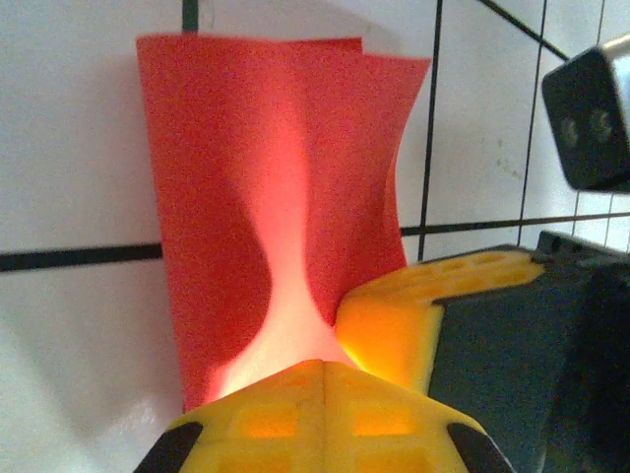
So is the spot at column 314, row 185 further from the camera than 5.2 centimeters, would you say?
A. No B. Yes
B. Yes
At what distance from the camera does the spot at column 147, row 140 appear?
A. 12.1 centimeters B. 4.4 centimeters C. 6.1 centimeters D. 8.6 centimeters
D. 8.6 centimeters
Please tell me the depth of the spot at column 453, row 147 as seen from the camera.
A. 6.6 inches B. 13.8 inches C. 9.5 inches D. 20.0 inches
A. 6.6 inches
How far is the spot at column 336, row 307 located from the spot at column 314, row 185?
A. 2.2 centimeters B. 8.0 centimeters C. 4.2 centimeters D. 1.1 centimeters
C. 4.2 centimeters
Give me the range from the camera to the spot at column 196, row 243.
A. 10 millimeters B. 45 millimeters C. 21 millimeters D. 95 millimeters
D. 95 millimeters
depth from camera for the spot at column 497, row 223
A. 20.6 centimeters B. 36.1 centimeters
A. 20.6 centimeters
